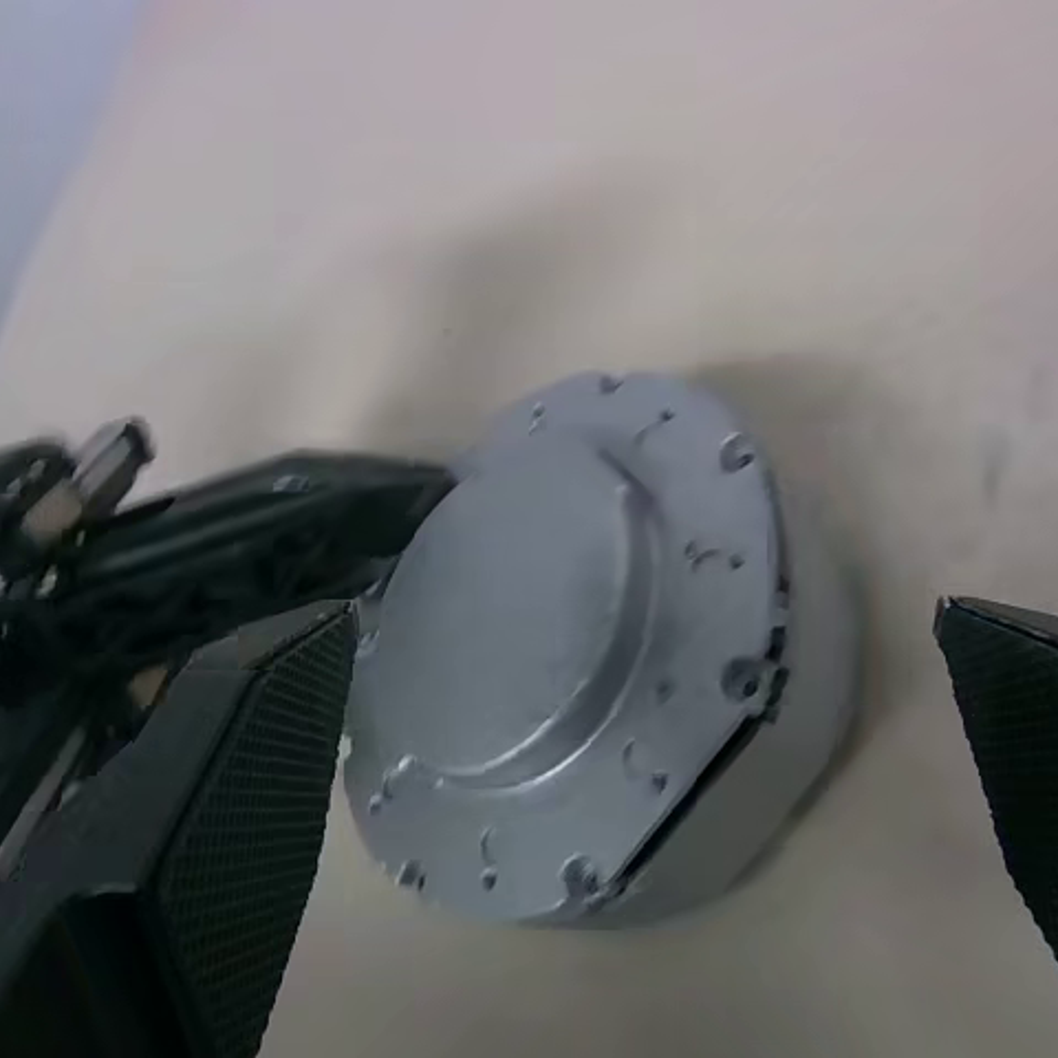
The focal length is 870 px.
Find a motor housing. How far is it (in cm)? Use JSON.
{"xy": [743, 825], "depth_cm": 12.2}
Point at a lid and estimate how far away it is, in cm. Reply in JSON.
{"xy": [532, 596], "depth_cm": 13.2}
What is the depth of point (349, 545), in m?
0.15
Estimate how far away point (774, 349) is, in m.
0.17
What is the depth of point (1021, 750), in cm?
8.1
